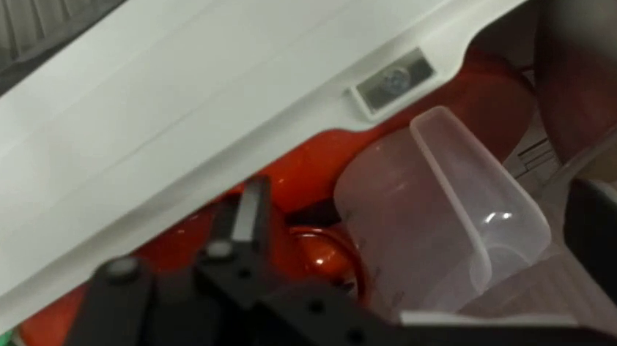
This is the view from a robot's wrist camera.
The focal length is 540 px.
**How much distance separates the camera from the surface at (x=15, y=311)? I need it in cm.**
Depth: 16.2 cm.

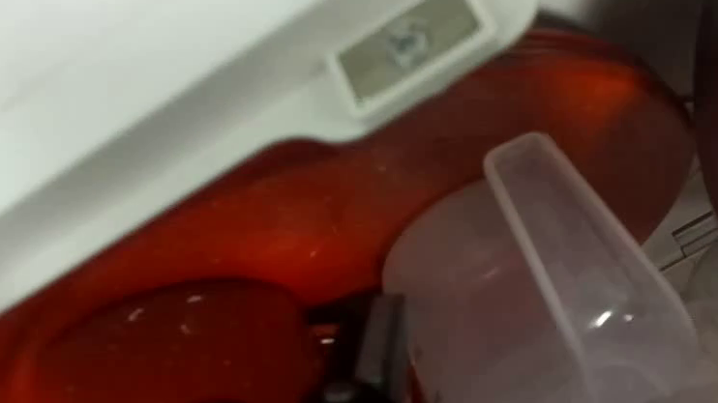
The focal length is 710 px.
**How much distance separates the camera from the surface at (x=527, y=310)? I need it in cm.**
Depth: 17.4 cm.

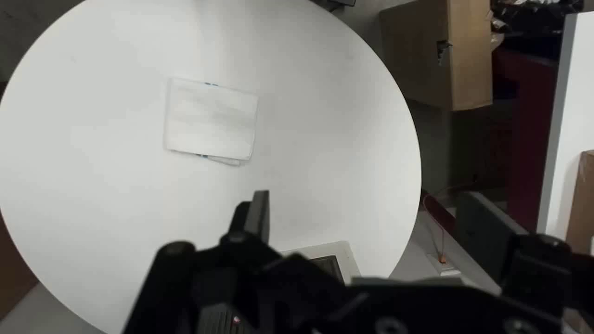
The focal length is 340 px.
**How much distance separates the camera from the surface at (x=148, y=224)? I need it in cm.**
Depth: 74.5 cm.

